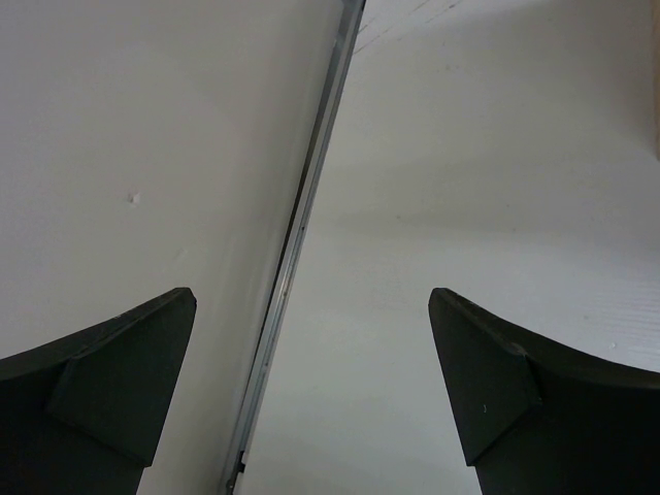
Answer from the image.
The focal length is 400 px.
### Estimate depth: the spot at (64, 241). (Unit: cm)
Its depth is about 27.3 cm.

### how far away is the spot at (86, 57) from the camera in this shot
(Unit: cm)
Looks like 27.6 cm.

### Let me know the depth of the spot at (250, 261). (Unit: cm)
About 45.3 cm.

### Distance of the spot at (585, 205) from the lens? (Unit: cm)
Its depth is about 32.2 cm.

### need distance the spot at (64, 241) to the spot at (86, 57)
(Unit: cm)
That's roughly 12.9 cm.

### Between the spot at (270, 367) and the spot at (58, 22), what's closest to the camera?
That's the spot at (58, 22).

### For this image, determine the depth of the spot at (202, 306). (Unit: cm)
Roughly 39.4 cm from the viewpoint.

### Quick check: how far is the spot at (58, 22) from the spot at (585, 205)? (Unit: cm)
Around 40.3 cm.

